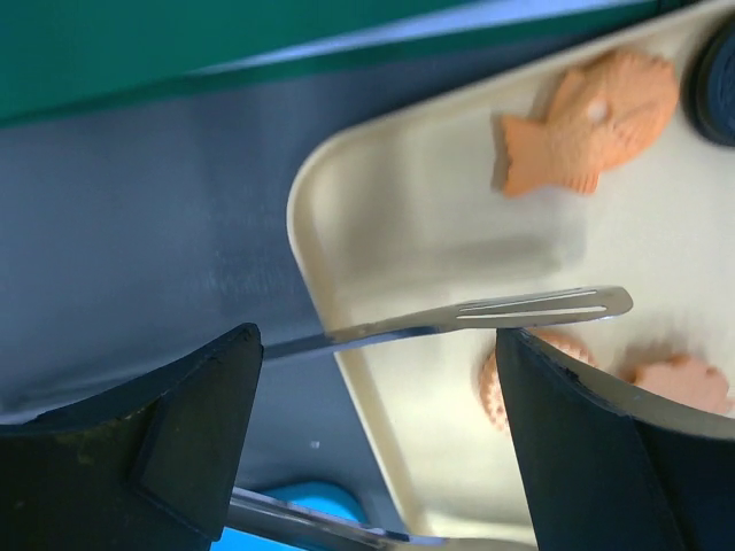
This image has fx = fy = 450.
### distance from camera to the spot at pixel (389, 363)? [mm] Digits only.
192

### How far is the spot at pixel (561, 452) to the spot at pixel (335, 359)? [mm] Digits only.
112

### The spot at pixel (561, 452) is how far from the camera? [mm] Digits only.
94

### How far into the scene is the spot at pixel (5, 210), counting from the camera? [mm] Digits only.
183

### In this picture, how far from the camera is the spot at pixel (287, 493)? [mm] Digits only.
213

